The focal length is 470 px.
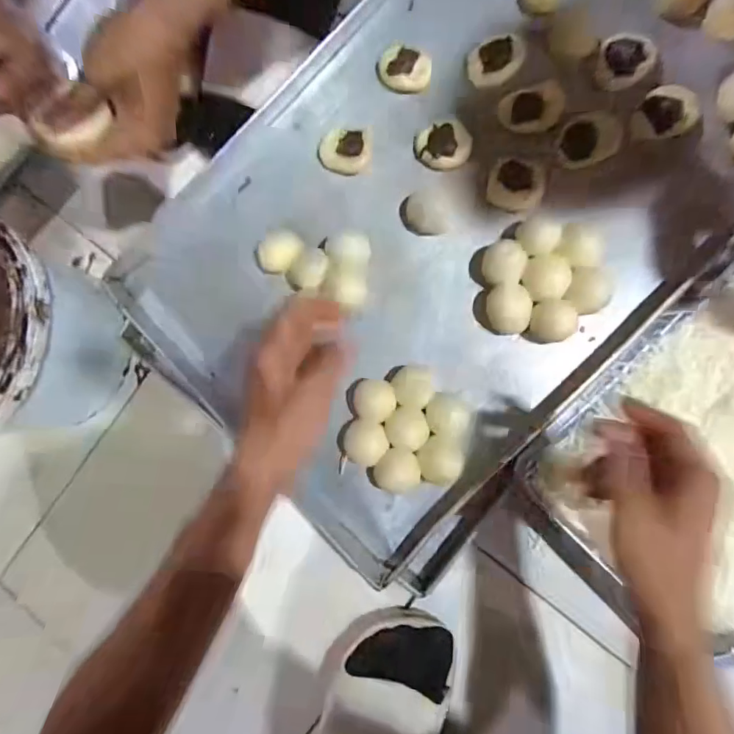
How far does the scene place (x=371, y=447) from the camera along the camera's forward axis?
461 mm

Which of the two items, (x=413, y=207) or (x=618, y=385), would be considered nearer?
(x=618, y=385)

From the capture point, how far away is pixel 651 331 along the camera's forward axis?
435 mm

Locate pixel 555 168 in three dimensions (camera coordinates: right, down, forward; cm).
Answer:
(18.9, -19.8, 47.3)

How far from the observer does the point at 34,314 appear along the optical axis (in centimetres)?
41.6

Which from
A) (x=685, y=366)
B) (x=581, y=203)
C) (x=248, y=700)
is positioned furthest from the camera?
(x=248, y=700)

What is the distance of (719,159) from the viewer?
0.443m

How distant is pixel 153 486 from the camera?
0.754 m

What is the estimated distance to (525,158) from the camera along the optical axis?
479mm

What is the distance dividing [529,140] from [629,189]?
4.36 inches

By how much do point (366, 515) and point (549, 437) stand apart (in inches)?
7.75

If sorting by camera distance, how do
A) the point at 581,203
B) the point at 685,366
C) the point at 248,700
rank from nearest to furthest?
the point at 685,366 → the point at 581,203 → the point at 248,700

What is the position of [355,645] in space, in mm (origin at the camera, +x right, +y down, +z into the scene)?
(-11, 284, 467)

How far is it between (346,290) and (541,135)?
250mm

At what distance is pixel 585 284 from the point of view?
44.5 centimetres

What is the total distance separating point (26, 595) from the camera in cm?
58.9

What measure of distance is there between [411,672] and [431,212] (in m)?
0.460

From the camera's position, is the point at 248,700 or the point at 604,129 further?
the point at 248,700

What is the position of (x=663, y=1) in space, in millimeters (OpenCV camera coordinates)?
(292, -358, 469)

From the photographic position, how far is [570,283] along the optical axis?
448 mm

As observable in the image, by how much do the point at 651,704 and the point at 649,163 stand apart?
1.497 feet

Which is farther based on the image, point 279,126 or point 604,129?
point 279,126

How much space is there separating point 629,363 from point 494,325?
129mm
